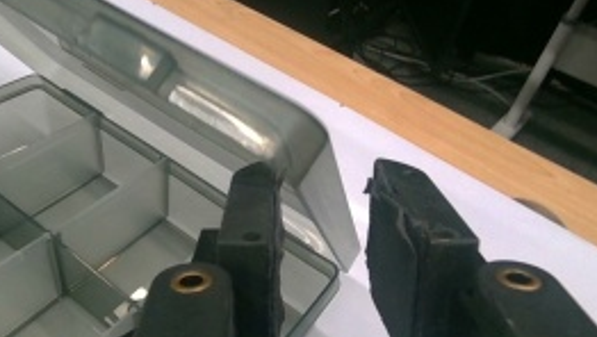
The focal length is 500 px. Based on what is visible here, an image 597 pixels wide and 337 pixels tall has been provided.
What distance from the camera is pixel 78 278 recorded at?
0.194 m

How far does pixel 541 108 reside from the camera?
175.4 cm

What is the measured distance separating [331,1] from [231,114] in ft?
5.021

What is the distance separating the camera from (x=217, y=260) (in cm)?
7.3

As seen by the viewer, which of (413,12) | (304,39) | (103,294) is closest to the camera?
(103,294)

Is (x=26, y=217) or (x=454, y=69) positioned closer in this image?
(x=26, y=217)

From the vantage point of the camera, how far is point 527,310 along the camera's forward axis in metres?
0.063

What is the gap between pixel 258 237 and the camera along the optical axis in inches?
2.95

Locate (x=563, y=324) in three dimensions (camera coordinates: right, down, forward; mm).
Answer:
(32, 19, 61)

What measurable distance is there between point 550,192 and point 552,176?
0.068 feet

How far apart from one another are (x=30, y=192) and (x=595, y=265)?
12.28 inches

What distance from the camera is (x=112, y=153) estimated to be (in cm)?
25.7

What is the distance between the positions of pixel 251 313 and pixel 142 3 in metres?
0.416

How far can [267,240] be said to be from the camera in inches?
2.92

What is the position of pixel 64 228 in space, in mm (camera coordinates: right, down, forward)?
(-94, 24, 195)

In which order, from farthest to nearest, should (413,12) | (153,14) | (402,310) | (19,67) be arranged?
(413,12) → (153,14) → (19,67) → (402,310)

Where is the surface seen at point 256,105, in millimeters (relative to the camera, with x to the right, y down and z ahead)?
(-8, -12, 95)

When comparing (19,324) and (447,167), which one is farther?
(447,167)

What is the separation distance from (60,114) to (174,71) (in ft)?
0.661

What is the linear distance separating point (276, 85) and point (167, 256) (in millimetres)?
176

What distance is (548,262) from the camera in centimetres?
28.5

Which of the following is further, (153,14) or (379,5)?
(379,5)

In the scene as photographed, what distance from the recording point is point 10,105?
0.254 m
